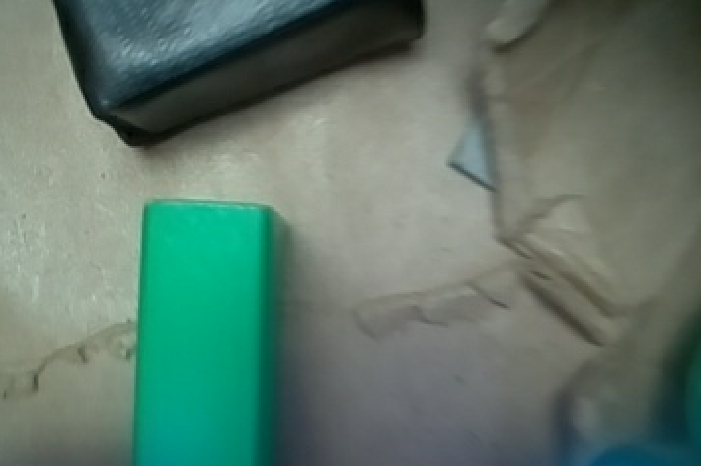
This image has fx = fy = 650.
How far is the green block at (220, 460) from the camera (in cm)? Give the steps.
Actual size ≈ 1.6 cm
Endpoints: (135, 457), (269, 462)
Size in pixels = √((269 − 135)² + (462 − 457)²) = 134 px
Distance from the camera = focal length × actual size / size in pixels = 650 × 1.6 / 134 = 7.8 cm
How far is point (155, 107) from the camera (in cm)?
8.5
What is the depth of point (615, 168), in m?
0.099
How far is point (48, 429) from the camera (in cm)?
10.1
